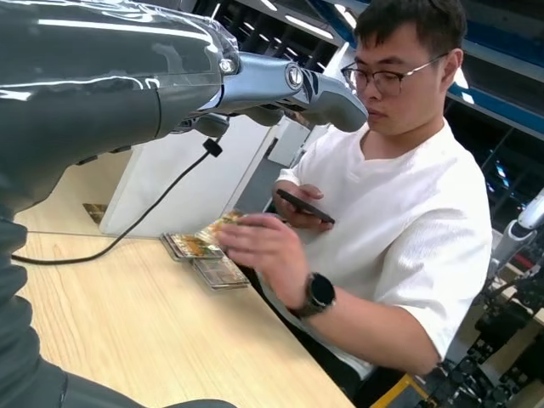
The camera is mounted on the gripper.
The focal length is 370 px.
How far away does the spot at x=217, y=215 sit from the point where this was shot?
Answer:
60.7 centimetres
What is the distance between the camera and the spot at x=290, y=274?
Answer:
48.2 centimetres
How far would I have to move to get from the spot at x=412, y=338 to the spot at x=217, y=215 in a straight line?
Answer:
34.6 centimetres
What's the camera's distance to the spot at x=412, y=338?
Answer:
51.3 centimetres
